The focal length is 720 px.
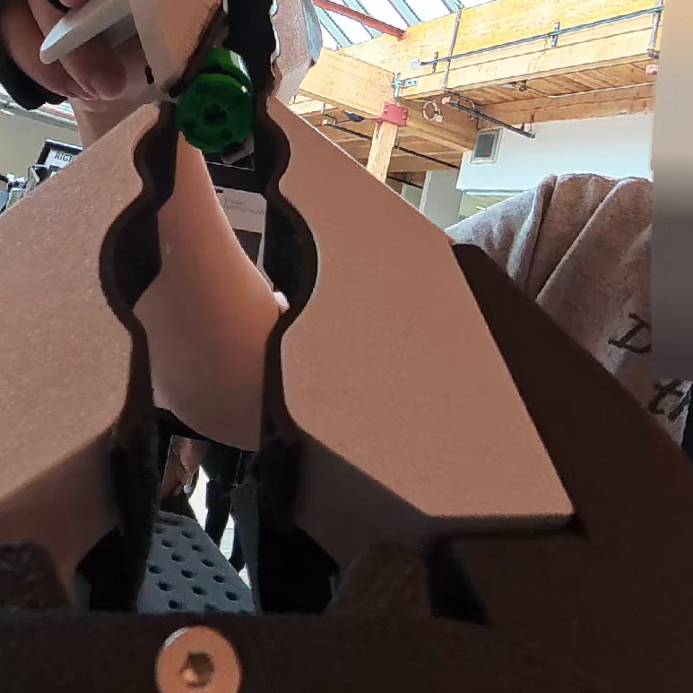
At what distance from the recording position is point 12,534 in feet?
0.218

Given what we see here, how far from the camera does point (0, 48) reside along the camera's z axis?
21.5 cm

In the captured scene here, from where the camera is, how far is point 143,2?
0.135 metres

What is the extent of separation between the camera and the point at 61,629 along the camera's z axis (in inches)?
2.22

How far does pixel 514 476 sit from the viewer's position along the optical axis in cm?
7.6

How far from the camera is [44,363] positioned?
7.6 centimetres
